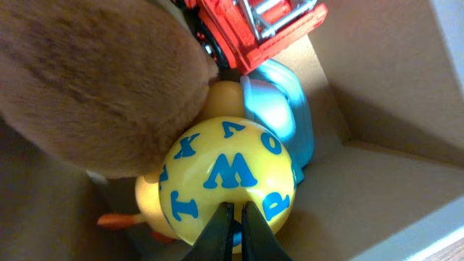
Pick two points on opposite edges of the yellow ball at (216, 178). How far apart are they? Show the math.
Real size ≈ 5.9 cm
Opposite edges: (159, 186), (291, 169)
Apparent size = sqrt((291 - 159)^2 + (186 - 169)^2) = 133 px
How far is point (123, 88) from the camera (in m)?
0.082
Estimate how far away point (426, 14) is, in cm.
8.1
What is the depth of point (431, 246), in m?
0.076
